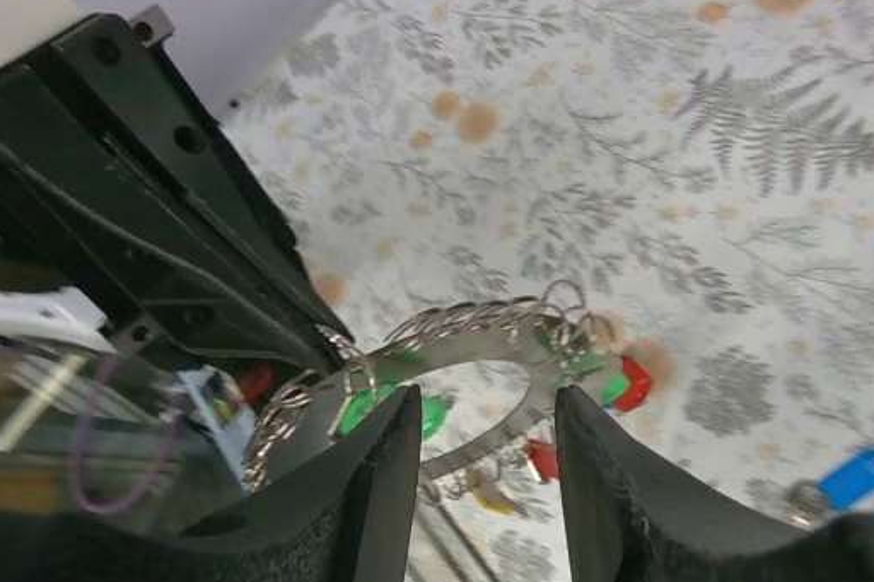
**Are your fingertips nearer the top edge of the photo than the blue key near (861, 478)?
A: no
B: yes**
B

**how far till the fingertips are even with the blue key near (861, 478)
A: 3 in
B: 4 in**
B

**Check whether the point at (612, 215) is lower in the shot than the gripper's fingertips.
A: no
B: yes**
A

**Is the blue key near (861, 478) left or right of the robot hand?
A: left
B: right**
B

